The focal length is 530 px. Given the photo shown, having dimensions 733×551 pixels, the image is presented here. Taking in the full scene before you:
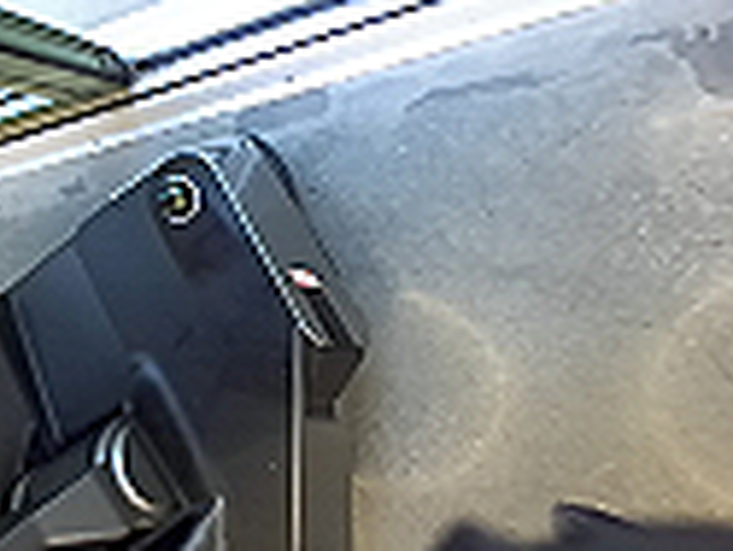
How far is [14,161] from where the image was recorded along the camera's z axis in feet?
3.139

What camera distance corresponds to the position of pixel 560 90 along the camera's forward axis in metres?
0.763

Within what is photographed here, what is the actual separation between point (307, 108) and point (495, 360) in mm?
490

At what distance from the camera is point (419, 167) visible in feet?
2.654

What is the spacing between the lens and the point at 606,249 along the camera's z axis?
2.570 feet

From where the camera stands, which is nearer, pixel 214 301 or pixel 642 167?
pixel 214 301

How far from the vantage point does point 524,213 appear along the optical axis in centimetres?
79.4

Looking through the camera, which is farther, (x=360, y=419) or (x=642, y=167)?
(x=360, y=419)

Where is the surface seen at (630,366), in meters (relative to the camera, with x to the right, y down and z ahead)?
(0.377, 0.131, 0.801)

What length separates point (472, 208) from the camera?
0.805 meters

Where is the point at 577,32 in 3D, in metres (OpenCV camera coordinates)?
(0.286, -0.333, 0.751)

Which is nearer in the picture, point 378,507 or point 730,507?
point 730,507

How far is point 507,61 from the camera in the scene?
769mm

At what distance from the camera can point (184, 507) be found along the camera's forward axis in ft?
1.894

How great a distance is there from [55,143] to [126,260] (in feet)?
1.551

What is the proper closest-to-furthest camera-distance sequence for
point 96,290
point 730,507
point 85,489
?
point 85,489
point 96,290
point 730,507

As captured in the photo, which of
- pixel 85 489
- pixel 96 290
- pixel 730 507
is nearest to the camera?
pixel 85 489

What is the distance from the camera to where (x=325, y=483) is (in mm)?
634

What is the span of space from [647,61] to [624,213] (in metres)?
0.206

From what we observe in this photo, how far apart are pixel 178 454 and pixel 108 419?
0.144 meters

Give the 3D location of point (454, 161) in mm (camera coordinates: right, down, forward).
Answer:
(128, -170, 800)

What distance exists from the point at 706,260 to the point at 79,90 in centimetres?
99.1

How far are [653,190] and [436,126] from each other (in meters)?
0.309
